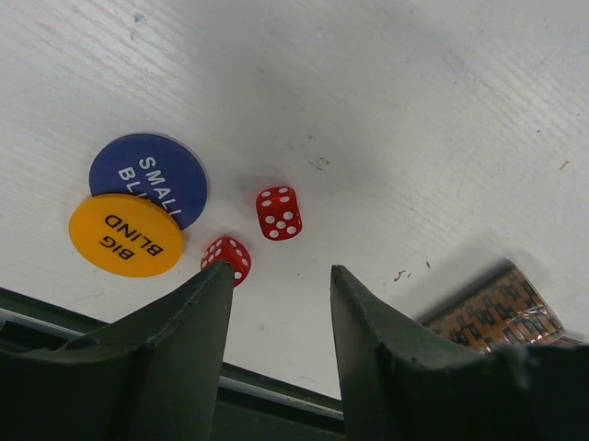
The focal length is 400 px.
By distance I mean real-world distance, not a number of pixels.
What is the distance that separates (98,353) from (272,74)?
0.12 metres

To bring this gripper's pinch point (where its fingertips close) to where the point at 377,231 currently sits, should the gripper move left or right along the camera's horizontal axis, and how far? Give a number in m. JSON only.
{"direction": "right", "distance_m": 0.046}

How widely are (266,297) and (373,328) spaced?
134 mm

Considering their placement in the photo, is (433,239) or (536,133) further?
(433,239)

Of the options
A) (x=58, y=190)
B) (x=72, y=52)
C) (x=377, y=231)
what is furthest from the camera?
(x=377, y=231)

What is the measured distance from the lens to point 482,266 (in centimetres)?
21.7

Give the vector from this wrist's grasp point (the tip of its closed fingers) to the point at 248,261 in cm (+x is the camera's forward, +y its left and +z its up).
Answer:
(4.1, 1.6, -0.1)

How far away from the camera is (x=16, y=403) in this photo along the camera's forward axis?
40mm

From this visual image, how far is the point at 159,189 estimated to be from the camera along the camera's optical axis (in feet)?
0.55

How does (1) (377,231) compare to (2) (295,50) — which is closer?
(2) (295,50)

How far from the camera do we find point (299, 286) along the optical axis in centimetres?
21.1

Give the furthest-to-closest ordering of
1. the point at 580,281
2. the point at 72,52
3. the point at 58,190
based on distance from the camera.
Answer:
1. the point at 580,281
2. the point at 58,190
3. the point at 72,52

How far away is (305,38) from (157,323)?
0.11m

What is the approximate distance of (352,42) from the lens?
0.15 metres

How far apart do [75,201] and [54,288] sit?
0.06 m

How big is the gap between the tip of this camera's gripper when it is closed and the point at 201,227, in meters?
0.05

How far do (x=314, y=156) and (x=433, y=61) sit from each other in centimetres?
5.9

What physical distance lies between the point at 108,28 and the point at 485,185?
0.17 meters

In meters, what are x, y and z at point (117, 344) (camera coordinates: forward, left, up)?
(0.072, 0.032, -0.023)

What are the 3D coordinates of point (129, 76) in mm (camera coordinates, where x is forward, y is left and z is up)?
(144, 60, 52)

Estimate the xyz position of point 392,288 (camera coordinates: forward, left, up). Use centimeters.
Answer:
(21.9, -5.4, -3.8)

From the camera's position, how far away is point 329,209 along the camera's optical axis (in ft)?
0.61

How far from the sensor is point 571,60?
0.16 m

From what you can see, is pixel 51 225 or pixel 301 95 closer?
pixel 301 95

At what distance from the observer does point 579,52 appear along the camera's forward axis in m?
0.16

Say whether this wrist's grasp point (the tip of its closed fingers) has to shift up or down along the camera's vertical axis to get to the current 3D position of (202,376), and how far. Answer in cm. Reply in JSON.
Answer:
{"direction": "down", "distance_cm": 2.2}

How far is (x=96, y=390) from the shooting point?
0.163 ft
